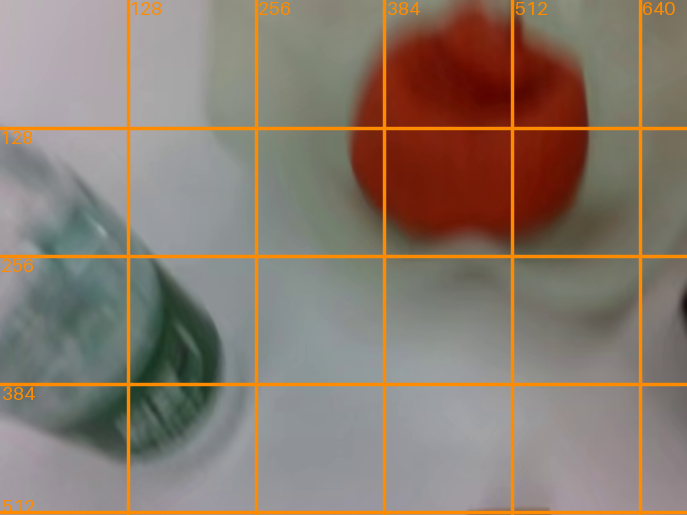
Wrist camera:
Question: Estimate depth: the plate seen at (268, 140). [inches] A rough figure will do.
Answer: 10

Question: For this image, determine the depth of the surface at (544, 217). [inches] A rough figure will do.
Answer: 9

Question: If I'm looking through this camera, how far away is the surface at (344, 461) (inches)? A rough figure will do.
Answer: 9

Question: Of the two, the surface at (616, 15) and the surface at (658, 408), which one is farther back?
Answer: surface at (616, 15)

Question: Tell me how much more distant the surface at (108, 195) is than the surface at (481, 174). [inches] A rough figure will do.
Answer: 3

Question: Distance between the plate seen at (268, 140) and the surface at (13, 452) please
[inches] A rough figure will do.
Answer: 6

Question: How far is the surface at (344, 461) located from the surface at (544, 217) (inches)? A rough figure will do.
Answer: 4

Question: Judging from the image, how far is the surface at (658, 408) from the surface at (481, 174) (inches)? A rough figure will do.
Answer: 4

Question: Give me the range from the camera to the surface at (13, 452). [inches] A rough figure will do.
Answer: 10

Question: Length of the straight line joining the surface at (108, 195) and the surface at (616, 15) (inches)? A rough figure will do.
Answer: 9

